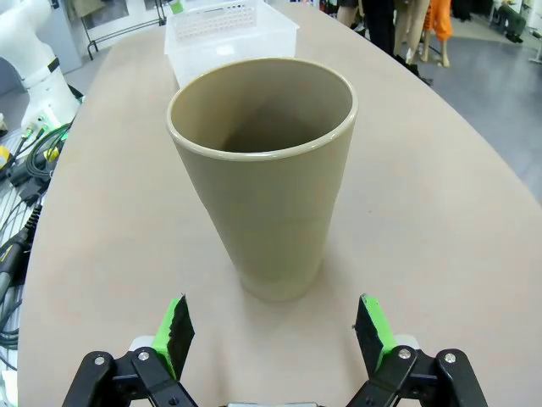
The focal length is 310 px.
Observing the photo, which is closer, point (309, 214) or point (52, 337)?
point (309, 214)

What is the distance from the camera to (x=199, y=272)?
25.6cm

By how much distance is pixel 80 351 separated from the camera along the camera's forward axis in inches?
8.32

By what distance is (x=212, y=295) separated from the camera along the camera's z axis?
0.242 m

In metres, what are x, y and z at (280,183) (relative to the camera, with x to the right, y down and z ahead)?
(0.003, -0.012, 0.121)

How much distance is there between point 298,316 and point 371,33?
1.942 m

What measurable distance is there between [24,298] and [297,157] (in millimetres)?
323

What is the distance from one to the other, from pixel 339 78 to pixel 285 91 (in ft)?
0.128

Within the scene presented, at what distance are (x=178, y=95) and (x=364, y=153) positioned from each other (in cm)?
24.6

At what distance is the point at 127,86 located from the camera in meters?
0.495

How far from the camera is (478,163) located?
1.035ft

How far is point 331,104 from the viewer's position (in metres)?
0.154

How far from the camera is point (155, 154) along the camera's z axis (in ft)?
1.174

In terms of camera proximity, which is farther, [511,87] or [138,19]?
[138,19]

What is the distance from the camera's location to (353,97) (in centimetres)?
12.8

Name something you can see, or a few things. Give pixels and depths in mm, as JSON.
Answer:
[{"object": "worktop", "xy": [423, 237], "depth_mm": 260}, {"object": "cup", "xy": [267, 178], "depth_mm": 118}]

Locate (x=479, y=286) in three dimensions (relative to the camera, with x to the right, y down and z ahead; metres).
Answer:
(0.184, 0.064, 0.225)
